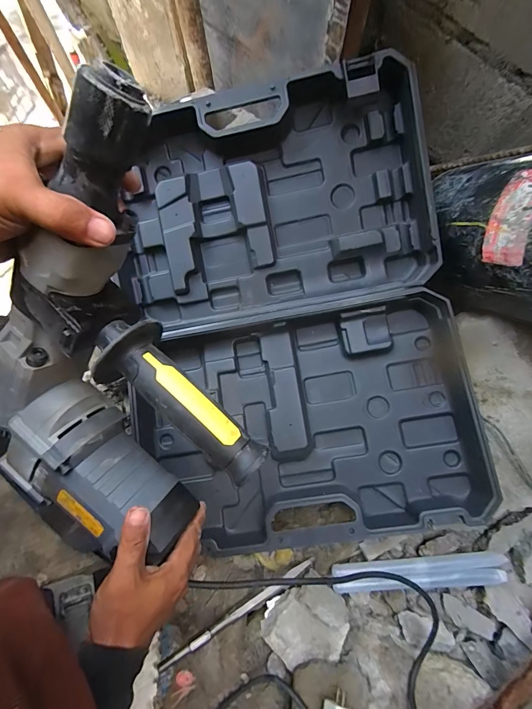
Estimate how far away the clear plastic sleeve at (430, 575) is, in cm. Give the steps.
Opposite edges: (333, 576), (508, 560)
True size ≈ 30.2 cm
Apparent size = √((508 - 333)² + (576 - 560)²) = 176 px
Focal length ≈ 340 px
Distance = focal length · true size / apparent size = 340 · 30.2 / 176 = 58.3 cm
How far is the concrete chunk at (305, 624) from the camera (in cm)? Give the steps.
Opposite edges: (260, 629), (349, 629)
True size ≈ 14.5 cm
Apparent size = 349 - 260 = 89 px
Distance = focal length · true size / apparent size = 340 · 14.5 / 89 = 55.4 cm
